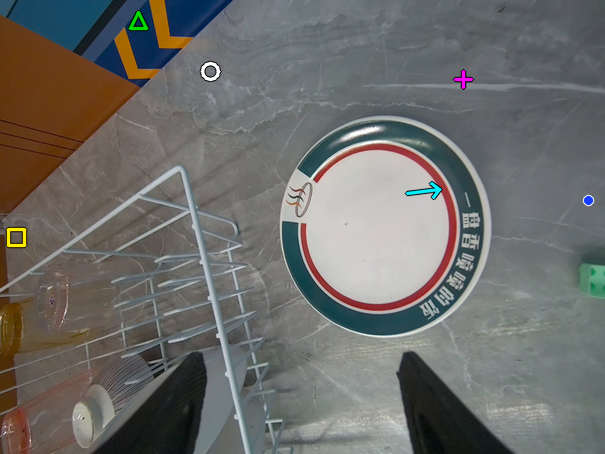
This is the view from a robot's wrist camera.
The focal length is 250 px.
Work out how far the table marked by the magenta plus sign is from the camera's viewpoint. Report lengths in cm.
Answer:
22
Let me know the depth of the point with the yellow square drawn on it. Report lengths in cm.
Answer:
62
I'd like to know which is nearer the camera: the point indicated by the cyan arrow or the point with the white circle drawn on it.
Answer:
point indicated by the cyan arrow
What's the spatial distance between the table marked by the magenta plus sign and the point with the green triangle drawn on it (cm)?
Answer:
42
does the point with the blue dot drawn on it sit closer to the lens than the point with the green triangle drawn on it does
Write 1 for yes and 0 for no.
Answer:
1
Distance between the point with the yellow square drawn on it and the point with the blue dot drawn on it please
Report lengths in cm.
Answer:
100
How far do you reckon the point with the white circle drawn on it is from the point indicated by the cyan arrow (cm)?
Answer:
33
